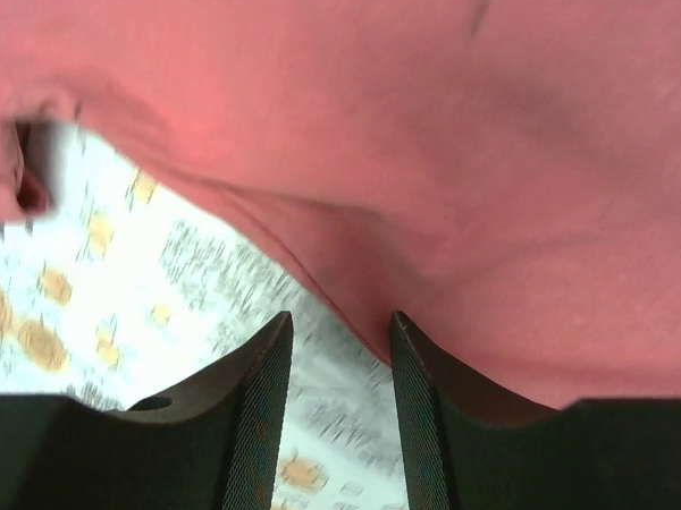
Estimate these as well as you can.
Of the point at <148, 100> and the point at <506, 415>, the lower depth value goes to the point at <506, 415>.
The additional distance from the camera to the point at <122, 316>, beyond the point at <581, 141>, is 7.7 centimeters.
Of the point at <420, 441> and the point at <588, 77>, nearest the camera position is the point at <420, 441>.
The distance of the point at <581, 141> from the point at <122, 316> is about 18.5 centimeters.
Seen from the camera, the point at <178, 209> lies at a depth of 16.6 centimeters.
